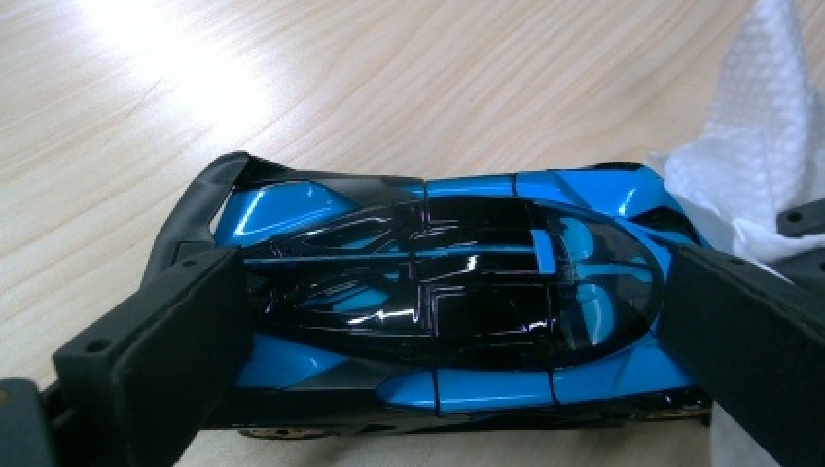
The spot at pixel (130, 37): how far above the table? 0 millimetres
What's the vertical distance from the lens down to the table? 117 millimetres
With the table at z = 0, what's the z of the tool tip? 17 millimetres
